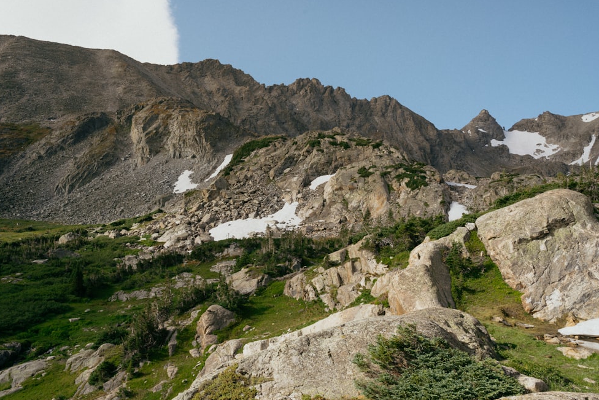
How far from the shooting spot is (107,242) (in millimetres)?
55606

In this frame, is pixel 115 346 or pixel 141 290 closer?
pixel 115 346

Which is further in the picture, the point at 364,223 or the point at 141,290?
the point at 364,223

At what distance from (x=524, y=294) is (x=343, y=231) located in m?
27.3

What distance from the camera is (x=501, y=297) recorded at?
66.2 ft

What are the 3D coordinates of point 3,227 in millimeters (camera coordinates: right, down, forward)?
(-57398, 5249, 70058)

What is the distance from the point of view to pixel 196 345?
24.9m

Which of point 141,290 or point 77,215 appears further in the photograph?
point 77,215

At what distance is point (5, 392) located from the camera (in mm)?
22427

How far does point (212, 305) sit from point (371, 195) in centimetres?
3298

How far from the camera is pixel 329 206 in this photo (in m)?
56.2

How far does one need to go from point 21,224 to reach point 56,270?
1549 inches

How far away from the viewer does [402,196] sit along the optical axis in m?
52.4

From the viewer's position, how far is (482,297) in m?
20.5

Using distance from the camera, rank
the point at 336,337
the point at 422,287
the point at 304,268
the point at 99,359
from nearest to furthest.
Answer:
the point at 336,337, the point at 422,287, the point at 99,359, the point at 304,268

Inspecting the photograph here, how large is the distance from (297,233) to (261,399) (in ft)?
131

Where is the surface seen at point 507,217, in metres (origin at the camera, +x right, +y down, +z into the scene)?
(13.06, 1.08, 22.54)

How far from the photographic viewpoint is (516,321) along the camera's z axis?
17976 mm

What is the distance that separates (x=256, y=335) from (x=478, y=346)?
1644cm

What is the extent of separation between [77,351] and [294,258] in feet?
69.7

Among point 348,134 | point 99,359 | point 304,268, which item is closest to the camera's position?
point 99,359

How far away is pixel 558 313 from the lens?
1813 centimetres

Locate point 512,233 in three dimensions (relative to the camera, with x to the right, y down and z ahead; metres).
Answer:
(12.93, 2.01, 21.74)
